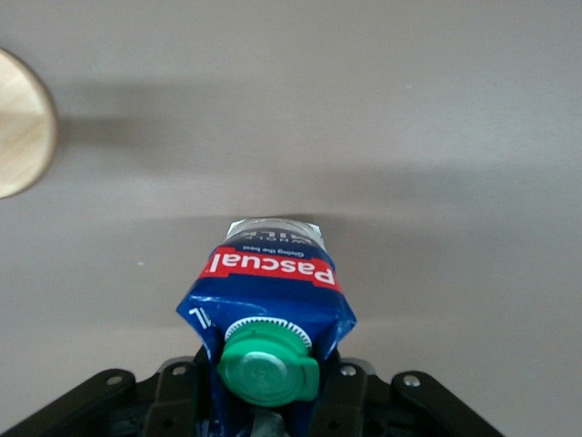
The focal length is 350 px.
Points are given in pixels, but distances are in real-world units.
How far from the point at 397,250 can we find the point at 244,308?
226 mm

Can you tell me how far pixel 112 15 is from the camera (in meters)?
0.276

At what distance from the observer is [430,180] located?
311mm

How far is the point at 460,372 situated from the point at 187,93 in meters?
0.362

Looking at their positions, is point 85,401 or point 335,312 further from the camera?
point 335,312

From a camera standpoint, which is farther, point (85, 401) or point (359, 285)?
point (359, 285)

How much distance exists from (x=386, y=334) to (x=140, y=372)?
0.770 ft

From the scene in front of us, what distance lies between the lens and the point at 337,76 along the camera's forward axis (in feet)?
0.959

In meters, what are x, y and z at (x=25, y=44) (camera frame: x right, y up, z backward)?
(-0.211, 0.141, -0.277)

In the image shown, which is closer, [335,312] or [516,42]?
[335,312]

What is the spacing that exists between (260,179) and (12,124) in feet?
0.654

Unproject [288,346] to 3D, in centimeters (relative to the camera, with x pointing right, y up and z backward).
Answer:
(-0.2, -4.2, -11.8)

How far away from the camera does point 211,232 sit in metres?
0.309

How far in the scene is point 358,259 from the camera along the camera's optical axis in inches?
12.59

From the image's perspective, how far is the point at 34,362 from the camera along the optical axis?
321 mm

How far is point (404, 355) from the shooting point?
33.8cm

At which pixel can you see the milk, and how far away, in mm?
[268, 273], 141 mm

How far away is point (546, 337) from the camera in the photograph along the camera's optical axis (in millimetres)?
342
